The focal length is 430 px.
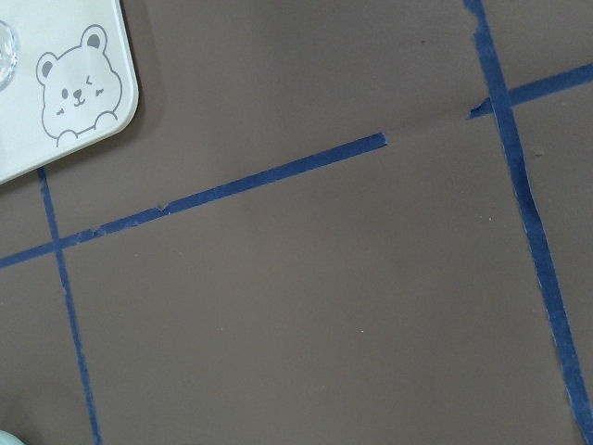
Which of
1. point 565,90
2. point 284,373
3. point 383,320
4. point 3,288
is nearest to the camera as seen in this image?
point 565,90

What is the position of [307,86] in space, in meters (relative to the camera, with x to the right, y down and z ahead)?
(0.007, -0.096, 0.306)

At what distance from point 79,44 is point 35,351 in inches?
11.81

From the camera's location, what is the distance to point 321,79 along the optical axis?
11.89 inches

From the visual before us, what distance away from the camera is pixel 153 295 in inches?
14.45

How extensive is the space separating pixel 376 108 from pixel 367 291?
0.407 feet

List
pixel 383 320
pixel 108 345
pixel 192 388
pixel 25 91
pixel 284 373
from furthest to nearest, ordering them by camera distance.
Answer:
pixel 25 91 → pixel 108 345 → pixel 192 388 → pixel 284 373 → pixel 383 320

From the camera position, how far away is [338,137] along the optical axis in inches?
11.76

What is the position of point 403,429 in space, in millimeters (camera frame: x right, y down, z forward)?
(71, 141, 288)

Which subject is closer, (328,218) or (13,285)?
(328,218)

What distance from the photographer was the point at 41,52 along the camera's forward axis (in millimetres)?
406

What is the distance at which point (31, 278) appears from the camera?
42.5 centimetres

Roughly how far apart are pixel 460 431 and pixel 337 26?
0.28 meters

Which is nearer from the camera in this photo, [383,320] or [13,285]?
[383,320]

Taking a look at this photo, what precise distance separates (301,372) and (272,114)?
192 mm

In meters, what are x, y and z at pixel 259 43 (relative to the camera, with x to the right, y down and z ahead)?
(-0.028, -0.133, 0.319)

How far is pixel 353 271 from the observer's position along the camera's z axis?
11.74 inches

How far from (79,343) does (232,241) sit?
19.6cm

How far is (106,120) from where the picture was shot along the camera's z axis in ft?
1.23

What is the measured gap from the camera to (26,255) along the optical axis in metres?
0.43

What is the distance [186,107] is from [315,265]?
6.52 inches

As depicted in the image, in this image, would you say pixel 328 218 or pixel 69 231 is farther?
pixel 69 231

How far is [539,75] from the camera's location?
0.821 feet
